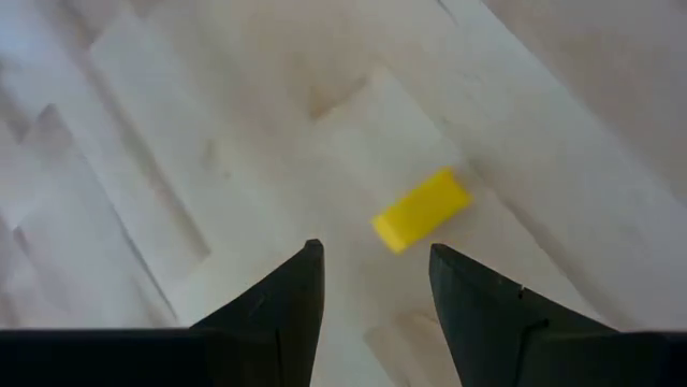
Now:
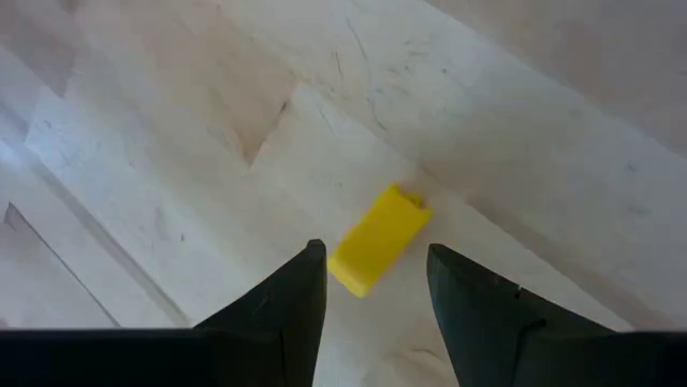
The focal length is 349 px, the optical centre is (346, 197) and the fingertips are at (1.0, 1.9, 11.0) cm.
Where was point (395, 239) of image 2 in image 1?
[437, 212]
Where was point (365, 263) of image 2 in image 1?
[407, 226]
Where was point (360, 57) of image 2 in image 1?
[441, 58]
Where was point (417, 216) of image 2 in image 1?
[458, 198]
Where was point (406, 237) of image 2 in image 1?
[446, 212]
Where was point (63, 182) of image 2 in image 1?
[117, 93]
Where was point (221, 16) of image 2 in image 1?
out of view
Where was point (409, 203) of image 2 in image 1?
[455, 186]
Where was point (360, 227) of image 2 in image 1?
[406, 199]
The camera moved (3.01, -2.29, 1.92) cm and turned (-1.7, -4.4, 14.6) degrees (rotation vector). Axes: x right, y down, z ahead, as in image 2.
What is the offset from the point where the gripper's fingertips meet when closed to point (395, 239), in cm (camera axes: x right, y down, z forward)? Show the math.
Same point in image 1: (437, 212)
Lens distortion: small
Corrected for the turn = (437, 212) rotated by (1.7, 4.4, -14.6) degrees = (466, 175)
Parallax in x = 466 - 395 = 71 px
Pixels from centre = 466 - 346 = 120 px
Depth = (focal length * move right - pixels from centre * move ahead) / parallax = (349 * 3.01 - 120 * 1.92) / 71 = (1050.49 - 230.4) / 71 = 820.09 / 71 = 11.6 cm
Right of the camera = (x - centre x) * depth / focal length = (395 - 346) * 11.6 / 349 = 1.6 cm
Down from the camera = (y - centre y) * depth / focal length = (239 - 197) * 11.6 / 349 = 1.4 cm
Offset = (right, down, depth) - fingertips = (1.6, 1.4, 11.6) - (1.0, 1.9, 11.0) = (0.6, -0.5, 0.6) cm
Would the fingertips close on that exact spot? maybe
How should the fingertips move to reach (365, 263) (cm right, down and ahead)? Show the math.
Same point in image 1: (407, 226)
Lens distortion: small
Corrected for the turn = (407, 226) rotated by (1.7, 4.4, -14.6) degrees = (439, 196)
Parallax in x = 439 - 365 = 74 px
Pixels from centre = 439 - 346 = 93 px
Depth = (focal length * move right - pixels from centre * move ahead) / parallax = (349 * 3.01 - 93 * 1.92) / 74 = (1050.49 - 178.56) / 74 = 871.93 / 74 = 11.8 cm
Right of the camera = (x - centre x) * depth / focal length = (365 - 346) * 11.8 / 349 = 0.6 cm
Down from the camera = (y - centre y) * depth / focal length = (263 - 197) * 11.8 / 349 = 2.2 cm
Offset = (right, down, depth) - fingertips = (0.6, 2.2, 11.8) - (1.0, 1.9, 11.0) = (-0.4, 0.3, 0.8) cm
Would the fingertips close on that exact spot? maybe
